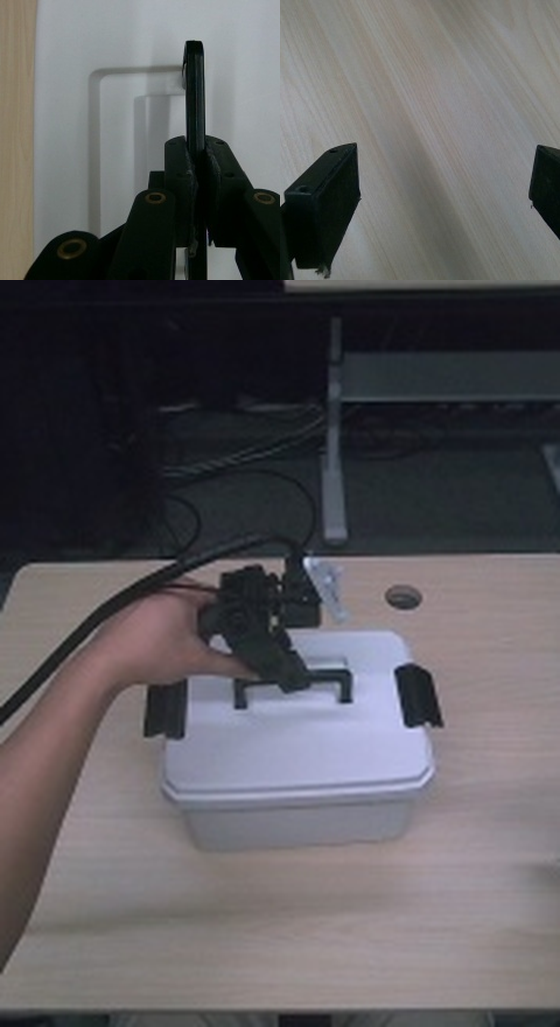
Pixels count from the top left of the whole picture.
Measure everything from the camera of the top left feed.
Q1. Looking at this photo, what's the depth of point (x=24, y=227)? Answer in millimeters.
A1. Approximately 313mm.

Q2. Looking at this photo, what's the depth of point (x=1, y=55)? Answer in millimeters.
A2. Approximately 323mm.

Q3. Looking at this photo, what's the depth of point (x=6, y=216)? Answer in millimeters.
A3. Approximately 317mm.

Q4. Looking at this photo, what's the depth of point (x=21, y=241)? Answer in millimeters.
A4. Approximately 313mm.

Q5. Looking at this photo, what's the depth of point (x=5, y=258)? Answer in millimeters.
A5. Approximately 317mm.

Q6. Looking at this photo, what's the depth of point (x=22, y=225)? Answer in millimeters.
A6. Approximately 313mm.

